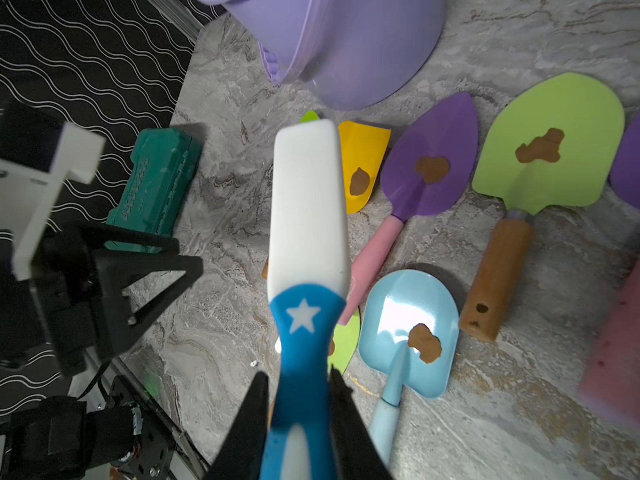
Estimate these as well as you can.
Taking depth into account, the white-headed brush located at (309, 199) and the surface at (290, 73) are six inches apart.
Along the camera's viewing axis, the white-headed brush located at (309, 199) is five inches out.
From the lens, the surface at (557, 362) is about seven inches away.
